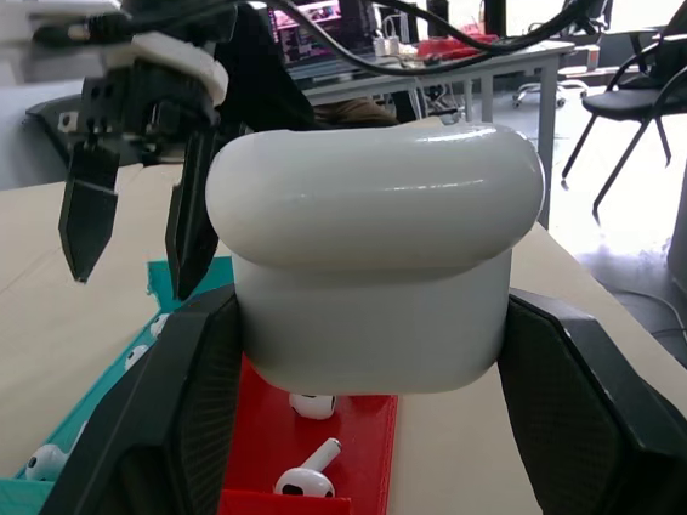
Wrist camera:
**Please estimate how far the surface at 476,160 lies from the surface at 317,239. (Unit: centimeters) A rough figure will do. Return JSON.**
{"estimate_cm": 3}

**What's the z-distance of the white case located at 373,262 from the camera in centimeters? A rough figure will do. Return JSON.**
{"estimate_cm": 8}

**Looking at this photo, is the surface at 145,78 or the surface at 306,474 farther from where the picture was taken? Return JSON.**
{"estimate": "surface at 145,78"}

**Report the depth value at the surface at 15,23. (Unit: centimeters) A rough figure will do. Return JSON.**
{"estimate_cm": 13}

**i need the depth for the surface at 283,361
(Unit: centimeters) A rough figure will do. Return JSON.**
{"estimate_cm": 9}

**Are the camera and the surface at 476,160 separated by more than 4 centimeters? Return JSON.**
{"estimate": true}

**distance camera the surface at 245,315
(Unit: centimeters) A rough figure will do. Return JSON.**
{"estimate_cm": 9}

